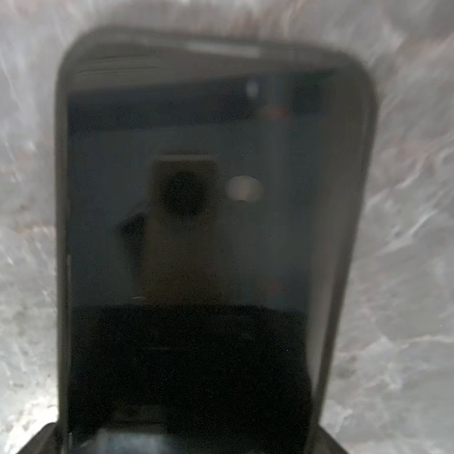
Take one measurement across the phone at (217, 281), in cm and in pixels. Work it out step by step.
Actual size: about 8.3 cm
Endpoints: (59, 281), (345, 281)
Apparent size = 345 - 59 = 286 px
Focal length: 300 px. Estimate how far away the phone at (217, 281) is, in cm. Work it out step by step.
Depth = focal length * actual size / apparent size = 300 * 8.3 / 286 = 8.7 cm
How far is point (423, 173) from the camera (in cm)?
8.3
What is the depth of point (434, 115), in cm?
8.1
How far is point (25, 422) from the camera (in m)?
0.097
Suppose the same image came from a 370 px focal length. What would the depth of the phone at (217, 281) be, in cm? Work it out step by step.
Depth = focal length * actual size / apparent size = 370 * 8.3 / 286 = 10.7 cm
